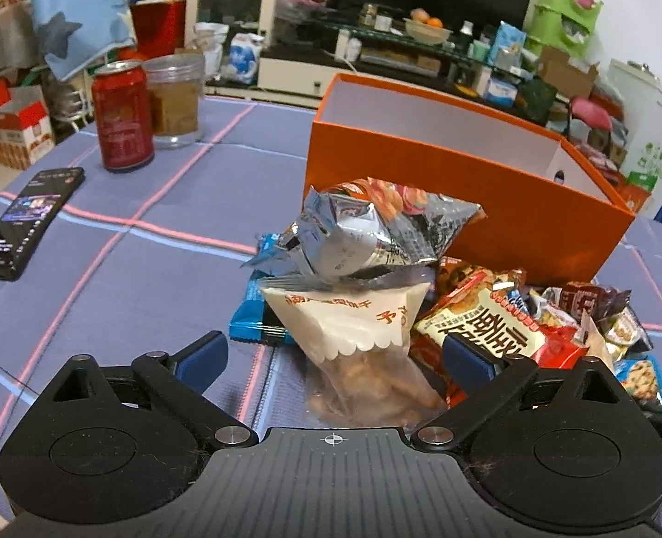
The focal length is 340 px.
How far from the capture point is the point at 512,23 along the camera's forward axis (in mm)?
1220

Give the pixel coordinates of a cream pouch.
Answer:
(354, 320)

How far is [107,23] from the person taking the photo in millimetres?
803

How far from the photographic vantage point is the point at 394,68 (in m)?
1.363

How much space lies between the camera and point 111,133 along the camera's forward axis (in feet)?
0.925

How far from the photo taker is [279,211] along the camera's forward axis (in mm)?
303

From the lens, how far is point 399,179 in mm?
221

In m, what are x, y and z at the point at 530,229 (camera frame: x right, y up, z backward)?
(0.157, 0.029, -0.237)

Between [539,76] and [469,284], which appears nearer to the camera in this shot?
[469,284]

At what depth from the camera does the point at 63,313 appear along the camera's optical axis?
0.616 ft

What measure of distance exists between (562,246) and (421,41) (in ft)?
4.763

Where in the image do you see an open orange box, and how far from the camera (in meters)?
(451, 181), 0.217 meters

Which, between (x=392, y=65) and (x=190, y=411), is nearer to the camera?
(x=190, y=411)

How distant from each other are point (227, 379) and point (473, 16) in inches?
72.98

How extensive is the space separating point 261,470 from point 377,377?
0.097 metres

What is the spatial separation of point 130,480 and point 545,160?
0.464 metres

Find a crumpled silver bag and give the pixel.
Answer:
(376, 237)

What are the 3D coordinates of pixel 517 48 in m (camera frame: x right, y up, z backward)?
(0.881, 1.034, -1.203)

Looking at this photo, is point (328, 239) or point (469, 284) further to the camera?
point (469, 284)

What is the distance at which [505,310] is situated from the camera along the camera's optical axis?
0.586 ft
